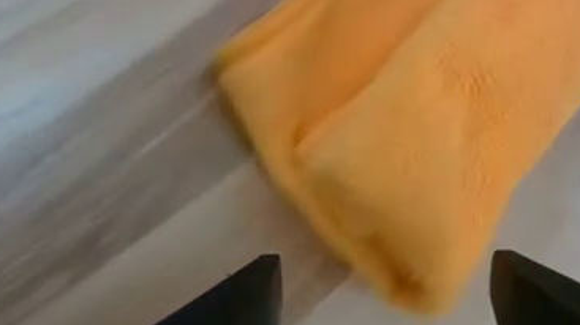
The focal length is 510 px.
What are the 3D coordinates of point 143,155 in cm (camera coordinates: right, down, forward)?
(-3.5, -0.2, 12.6)

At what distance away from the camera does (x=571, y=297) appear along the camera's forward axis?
7.6 centimetres

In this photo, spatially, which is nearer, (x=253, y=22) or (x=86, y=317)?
(x=86, y=317)

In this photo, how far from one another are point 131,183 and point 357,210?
0.057 metres

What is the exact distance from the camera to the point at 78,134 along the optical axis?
0.122 m

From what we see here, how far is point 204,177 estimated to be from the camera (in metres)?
0.131

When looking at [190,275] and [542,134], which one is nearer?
[190,275]

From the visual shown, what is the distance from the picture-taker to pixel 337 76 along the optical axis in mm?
147

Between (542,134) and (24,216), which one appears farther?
(542,134)

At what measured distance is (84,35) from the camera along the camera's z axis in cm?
12.5

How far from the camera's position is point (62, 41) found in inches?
4.85

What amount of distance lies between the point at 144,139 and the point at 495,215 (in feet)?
0.325

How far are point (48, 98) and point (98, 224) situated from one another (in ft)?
0.100

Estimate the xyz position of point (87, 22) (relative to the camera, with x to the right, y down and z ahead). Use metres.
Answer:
(-0.047, -0.033, 0.126)

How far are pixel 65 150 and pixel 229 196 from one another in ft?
0.128

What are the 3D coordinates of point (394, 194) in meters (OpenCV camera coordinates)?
(0.028, 0.009, 0.133)

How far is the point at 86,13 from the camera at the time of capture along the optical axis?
0.126 metres

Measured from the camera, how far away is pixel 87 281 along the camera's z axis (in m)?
0.117

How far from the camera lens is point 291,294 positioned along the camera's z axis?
0.445 ft

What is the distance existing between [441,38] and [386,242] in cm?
6.0

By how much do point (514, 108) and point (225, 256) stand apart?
9.5 cm
